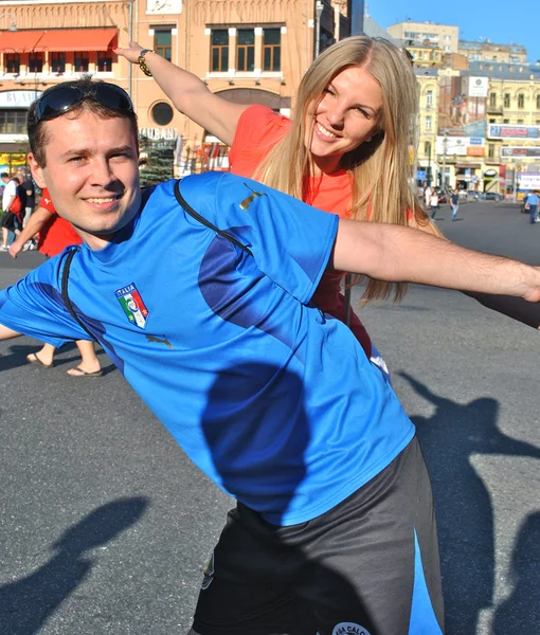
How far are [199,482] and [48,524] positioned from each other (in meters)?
0.89

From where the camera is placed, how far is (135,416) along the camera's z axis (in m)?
5.75

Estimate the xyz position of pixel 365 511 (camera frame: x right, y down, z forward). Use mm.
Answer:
(210, 426, 1872)

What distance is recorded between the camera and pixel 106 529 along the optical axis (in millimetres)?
3887

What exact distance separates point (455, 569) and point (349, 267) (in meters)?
2.15

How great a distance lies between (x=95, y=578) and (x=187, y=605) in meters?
0.44

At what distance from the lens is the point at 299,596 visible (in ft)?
6.49

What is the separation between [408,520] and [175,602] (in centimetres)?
163

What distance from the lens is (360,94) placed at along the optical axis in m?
2.55

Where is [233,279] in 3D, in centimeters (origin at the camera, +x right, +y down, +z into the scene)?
(-8, -8, 183)

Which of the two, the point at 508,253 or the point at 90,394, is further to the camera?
the point at 508,253

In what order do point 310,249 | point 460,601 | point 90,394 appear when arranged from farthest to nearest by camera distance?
point 90,394, point 460,601, point 310,249

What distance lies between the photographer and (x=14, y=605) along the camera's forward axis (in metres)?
3.19

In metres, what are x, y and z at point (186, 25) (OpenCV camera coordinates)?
(-4.35, -15.26, 44.66)

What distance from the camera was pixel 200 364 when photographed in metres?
1.90

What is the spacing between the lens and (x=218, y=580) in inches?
82.8

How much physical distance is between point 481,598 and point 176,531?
1.38 m

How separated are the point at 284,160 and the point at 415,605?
1.44 m

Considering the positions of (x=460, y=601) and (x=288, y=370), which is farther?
(x=460, y=601)

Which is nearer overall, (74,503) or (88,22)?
(74,503)

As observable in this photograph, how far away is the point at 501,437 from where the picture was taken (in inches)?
210

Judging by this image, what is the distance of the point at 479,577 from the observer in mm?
3492

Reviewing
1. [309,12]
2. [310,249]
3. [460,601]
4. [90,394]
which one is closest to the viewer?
[310,249]
